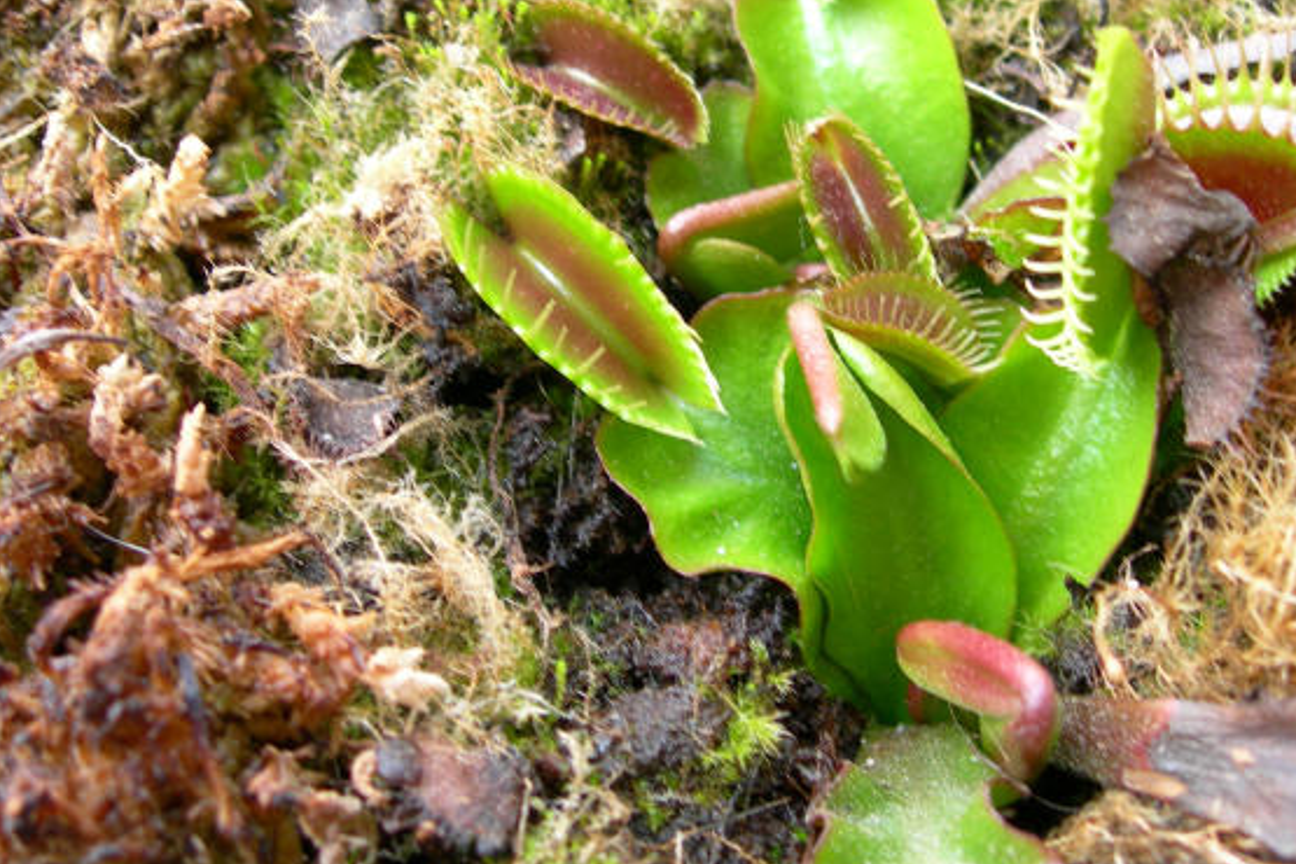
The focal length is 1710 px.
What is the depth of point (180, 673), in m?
0.110
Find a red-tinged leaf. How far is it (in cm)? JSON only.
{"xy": [582, 304], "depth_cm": 13.5}
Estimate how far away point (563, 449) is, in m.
0.139
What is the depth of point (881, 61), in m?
0.152
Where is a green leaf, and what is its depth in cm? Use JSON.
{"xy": [893, 547], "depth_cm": 12.8}
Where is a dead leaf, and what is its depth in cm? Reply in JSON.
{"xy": [1194, 286], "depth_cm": 12.3}
